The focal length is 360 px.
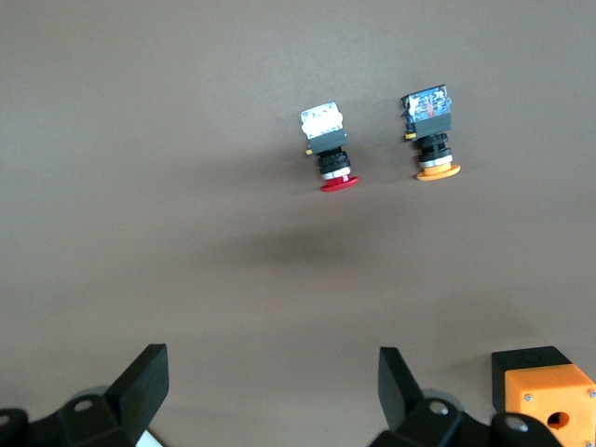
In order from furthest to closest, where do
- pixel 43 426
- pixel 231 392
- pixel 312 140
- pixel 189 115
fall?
pixel 231 392, pixel 189 115, pixel 312 140, pixel 43 426

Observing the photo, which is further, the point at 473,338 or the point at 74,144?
the point at 473,338

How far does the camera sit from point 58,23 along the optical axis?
334 mm

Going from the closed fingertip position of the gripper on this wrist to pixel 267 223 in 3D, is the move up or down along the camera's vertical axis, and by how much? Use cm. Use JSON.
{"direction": "up", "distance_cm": 6.2}

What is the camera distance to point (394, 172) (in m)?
0.358

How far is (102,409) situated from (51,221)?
358 millimetres

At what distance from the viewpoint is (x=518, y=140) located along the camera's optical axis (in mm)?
344

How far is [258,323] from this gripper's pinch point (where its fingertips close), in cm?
25.7

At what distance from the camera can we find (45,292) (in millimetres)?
414

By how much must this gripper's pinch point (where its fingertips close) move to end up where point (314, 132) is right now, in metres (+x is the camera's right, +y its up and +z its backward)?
(0.023, 0.142, -0.159)

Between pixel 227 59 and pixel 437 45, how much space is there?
0.632 feet

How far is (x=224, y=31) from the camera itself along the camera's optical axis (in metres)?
0.329

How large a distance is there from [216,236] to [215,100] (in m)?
0.138

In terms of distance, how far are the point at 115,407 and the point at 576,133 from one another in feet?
1.375

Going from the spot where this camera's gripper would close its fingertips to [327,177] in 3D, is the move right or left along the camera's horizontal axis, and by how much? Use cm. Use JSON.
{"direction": "right", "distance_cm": 3.6}

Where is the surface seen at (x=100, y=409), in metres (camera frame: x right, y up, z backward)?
(-0.059, -0.055, -0.106)

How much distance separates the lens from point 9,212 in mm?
388

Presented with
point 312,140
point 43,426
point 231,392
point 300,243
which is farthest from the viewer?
point 231,392

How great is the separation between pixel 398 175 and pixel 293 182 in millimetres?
104

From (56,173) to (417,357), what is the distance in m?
0.444

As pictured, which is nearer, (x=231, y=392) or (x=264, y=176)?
(x=264, y=176)

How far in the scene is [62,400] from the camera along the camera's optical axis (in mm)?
457

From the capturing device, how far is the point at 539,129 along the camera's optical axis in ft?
1.116

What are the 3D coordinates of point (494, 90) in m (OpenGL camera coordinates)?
(0.180, 0.125, -0.332)

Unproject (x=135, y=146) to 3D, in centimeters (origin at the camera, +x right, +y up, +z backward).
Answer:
(-16.7, 7.9, -36.2)

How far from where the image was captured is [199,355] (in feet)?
1.405

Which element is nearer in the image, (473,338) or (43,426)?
(43,426)
